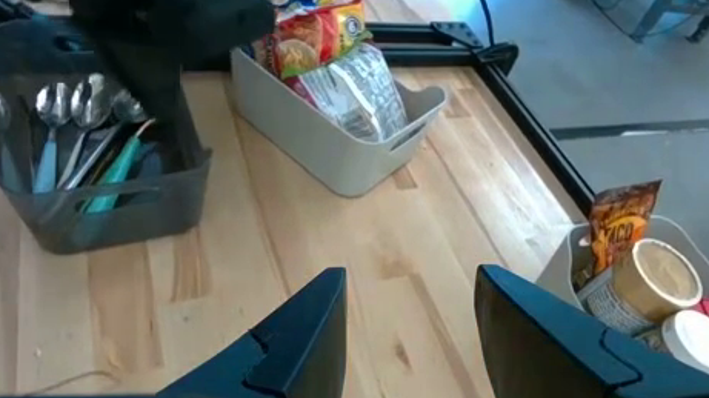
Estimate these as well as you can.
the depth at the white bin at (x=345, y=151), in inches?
17.3
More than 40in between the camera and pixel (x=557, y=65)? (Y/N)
Y
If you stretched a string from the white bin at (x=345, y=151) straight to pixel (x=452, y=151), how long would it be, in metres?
0.180
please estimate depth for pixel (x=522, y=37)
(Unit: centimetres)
268.1
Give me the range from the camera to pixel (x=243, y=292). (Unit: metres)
0.398
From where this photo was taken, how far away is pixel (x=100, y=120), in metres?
0.467
